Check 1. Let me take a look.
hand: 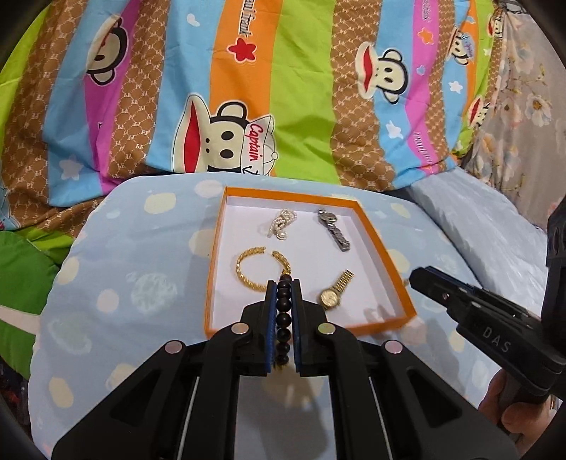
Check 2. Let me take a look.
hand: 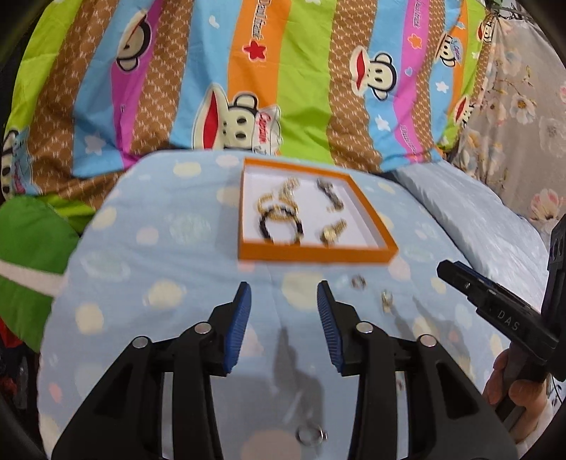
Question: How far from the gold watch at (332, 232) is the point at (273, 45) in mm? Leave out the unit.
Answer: 512

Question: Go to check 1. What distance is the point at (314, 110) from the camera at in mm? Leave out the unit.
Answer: 422

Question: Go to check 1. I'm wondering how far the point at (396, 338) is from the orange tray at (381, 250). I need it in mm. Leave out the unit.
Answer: 117

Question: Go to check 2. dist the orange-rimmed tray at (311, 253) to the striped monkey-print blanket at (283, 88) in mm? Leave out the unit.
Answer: 444

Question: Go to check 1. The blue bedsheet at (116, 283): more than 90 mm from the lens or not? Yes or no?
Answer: Yes.

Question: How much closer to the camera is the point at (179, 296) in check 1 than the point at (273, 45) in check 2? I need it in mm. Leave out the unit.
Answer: 227

